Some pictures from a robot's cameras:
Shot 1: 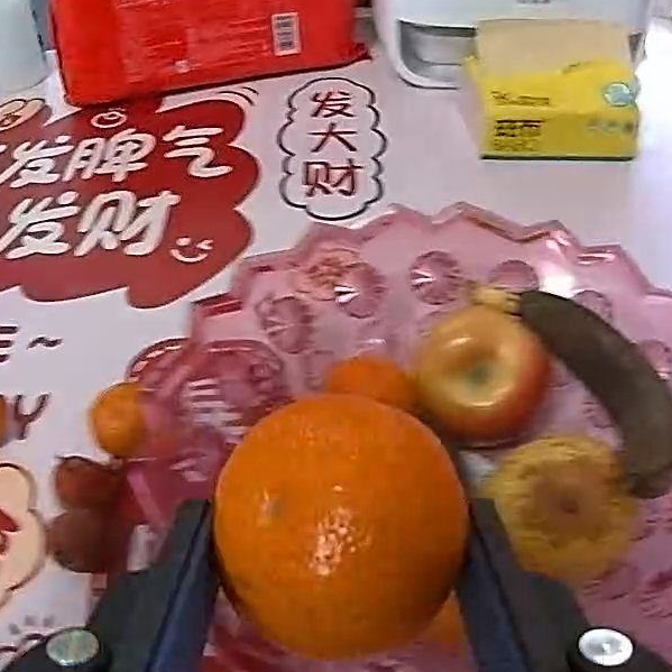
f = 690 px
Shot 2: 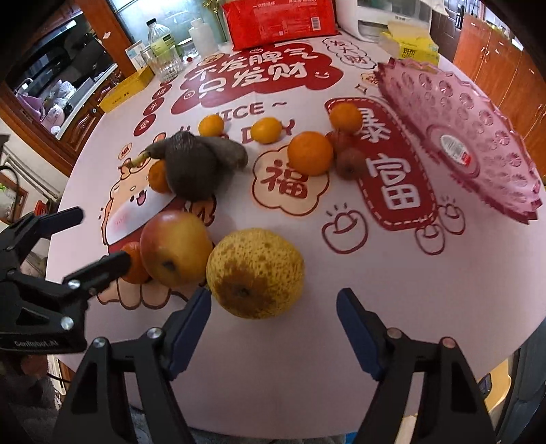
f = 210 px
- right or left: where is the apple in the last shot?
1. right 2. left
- 2.
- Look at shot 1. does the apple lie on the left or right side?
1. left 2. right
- 2.
